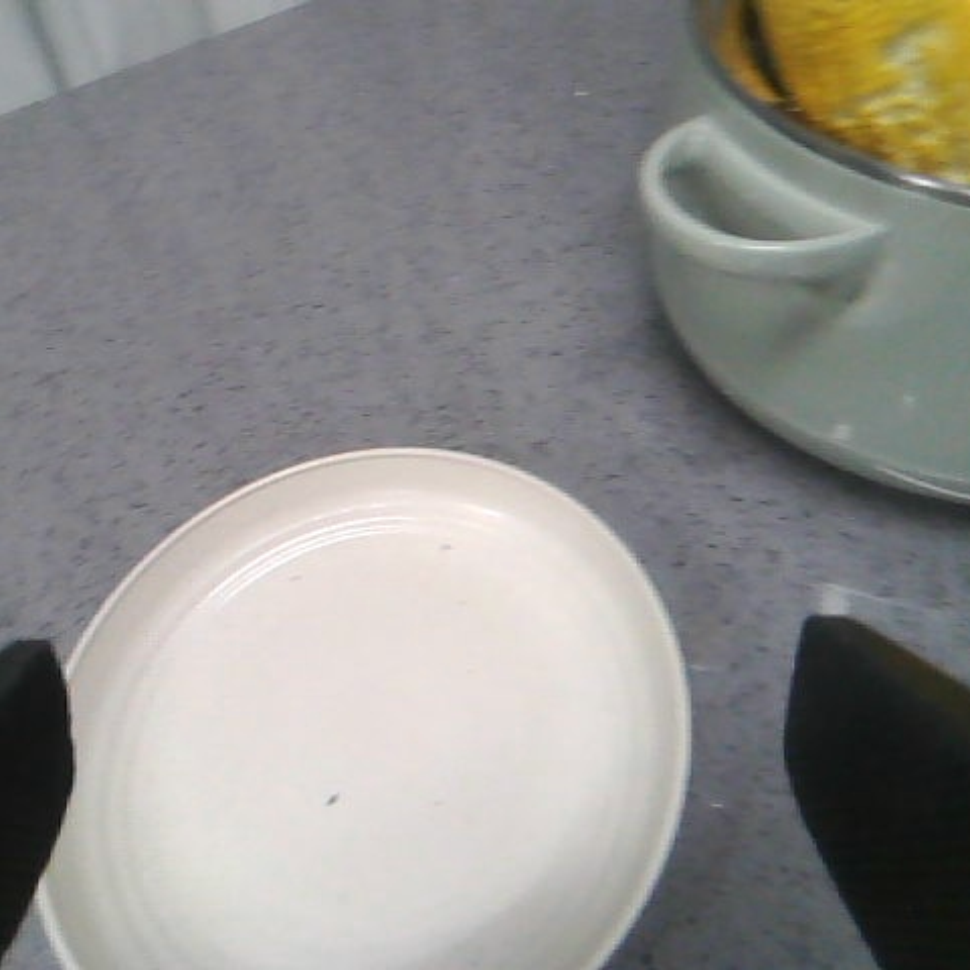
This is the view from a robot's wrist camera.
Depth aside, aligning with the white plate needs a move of 0.01 m to the left and 0.12 m down.
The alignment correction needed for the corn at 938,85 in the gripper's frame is 0.14 m to the right and 0.06 m up.
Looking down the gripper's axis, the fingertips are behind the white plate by 0.16 m.
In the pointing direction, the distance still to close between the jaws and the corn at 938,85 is 0.18 m.
